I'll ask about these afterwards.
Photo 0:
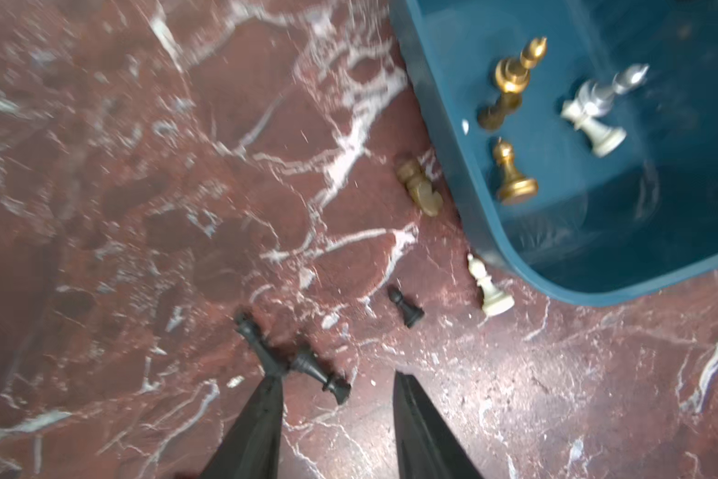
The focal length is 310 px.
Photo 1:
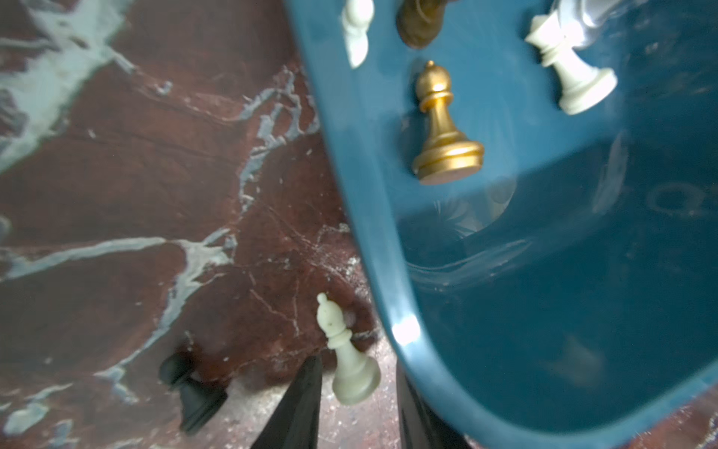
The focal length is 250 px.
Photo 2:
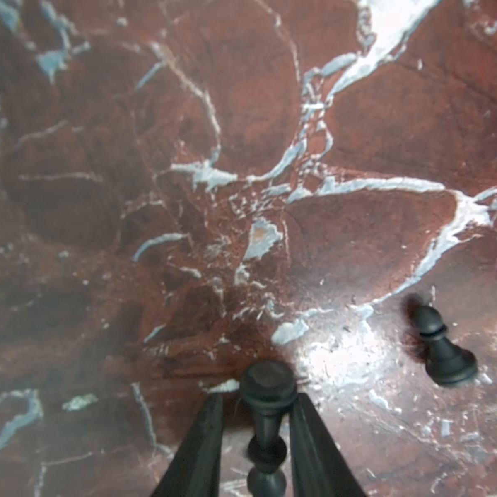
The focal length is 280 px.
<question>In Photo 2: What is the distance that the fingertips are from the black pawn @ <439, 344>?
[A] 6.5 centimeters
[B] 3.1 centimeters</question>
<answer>A</answer>
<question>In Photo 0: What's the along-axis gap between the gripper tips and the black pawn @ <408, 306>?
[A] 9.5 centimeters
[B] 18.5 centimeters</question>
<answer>A</answer>
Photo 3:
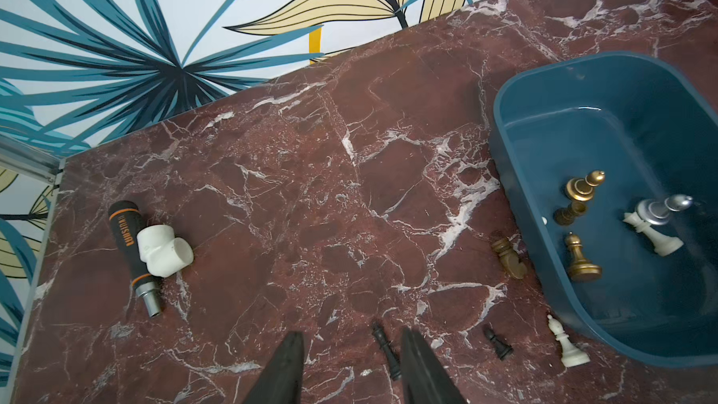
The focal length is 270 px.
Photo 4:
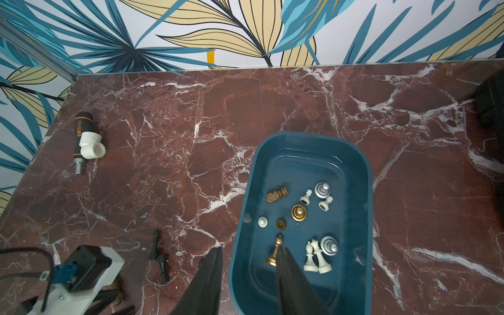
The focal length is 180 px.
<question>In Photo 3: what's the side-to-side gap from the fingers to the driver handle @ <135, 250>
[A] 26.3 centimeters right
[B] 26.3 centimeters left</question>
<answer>B</answer>
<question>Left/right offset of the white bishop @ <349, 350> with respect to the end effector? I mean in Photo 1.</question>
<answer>0.4 centimeters left</answer>
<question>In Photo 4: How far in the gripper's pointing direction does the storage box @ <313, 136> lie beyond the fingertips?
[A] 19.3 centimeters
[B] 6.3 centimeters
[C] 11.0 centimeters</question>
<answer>A</answer>
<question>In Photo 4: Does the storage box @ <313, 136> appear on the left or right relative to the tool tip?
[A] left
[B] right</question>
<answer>B</answer>
